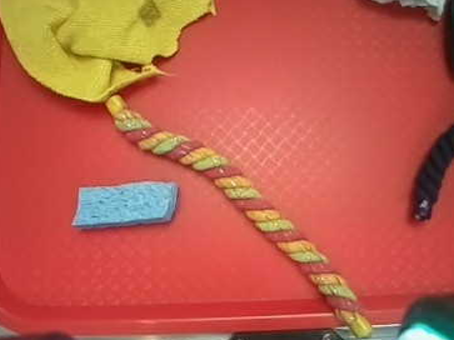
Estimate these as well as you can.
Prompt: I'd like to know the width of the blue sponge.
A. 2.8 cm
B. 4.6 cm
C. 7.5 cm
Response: A.

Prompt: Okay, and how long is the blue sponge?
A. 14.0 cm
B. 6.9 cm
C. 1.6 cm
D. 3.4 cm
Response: B.

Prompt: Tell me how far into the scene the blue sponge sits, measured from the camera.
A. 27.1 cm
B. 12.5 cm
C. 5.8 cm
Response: A.

